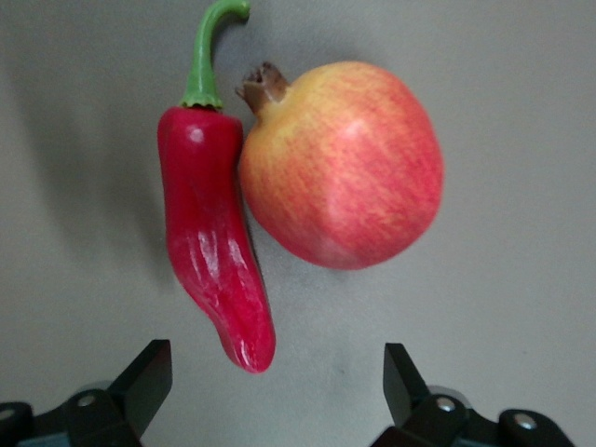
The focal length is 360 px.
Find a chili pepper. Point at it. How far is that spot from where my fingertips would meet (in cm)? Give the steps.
Where the fingertips would meet: pixel (278, 363), depth: about 16.4 cm
Chili pepper: pixel (217, 248), depth: about 14.8 cm
Forward = object depth - fingertip depth = 14.8 - 16.4 = -1.6 cm
Right of the fingertips: about -2.4 cm
Down from the fingertips: about -5.4 cm
Straight-line distance = sqrt(forward^2 + right^2 + down^2) = sqrt((-1.6)^2 + (-2.4)^2 + (-5.4)^2) = 6.1 cm
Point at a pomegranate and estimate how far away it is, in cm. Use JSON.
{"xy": [345, 164], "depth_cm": 10.9}
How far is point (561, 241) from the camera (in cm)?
20.4
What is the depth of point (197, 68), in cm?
14.0
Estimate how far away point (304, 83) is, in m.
0.120
